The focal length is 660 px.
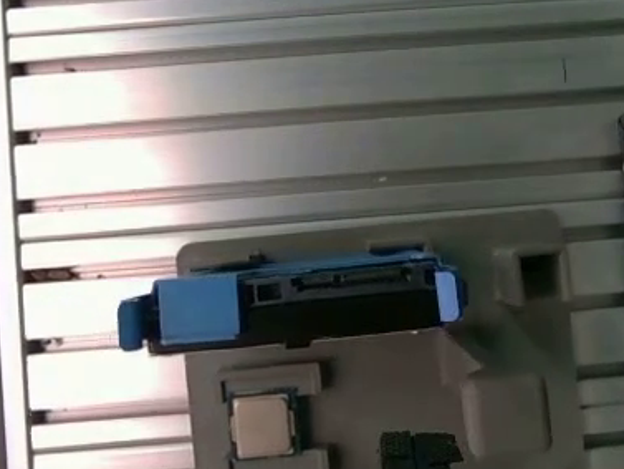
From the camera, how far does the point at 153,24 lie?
389 mm

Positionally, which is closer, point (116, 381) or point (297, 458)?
point (297, 458)

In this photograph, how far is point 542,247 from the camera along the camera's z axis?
0.33 meters

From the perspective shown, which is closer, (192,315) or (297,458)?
(192,315)

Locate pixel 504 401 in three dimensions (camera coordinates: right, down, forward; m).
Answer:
(0.068, 0.059, 0.229)

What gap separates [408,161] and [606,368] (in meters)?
0.17

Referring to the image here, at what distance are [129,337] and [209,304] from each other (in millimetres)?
27

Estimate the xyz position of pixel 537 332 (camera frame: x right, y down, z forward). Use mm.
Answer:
(128, 56, 366)

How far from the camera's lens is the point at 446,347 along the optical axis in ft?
1.21

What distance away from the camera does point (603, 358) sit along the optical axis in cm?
36.8

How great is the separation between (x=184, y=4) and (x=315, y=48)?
81mm

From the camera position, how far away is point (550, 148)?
0.37 meters

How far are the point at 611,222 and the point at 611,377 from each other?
0.292 ft

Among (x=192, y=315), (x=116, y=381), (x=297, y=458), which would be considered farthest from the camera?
(x=116, y=381)

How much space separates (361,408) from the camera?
37.0 centimetres

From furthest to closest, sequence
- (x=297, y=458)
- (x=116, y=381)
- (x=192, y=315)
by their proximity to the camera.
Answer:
(x=116, y=381), (x=297, y=458), (x=192, y=315)

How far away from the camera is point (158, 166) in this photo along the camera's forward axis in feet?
1.27

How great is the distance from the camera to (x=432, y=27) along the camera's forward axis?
37.6 cm

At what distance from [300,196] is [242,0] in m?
0.12

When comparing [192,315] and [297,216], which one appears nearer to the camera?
[192,315]

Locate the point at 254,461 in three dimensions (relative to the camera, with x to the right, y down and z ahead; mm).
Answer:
(-31, 123, 364)

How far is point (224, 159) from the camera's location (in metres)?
0.39

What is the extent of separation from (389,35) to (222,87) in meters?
0.10
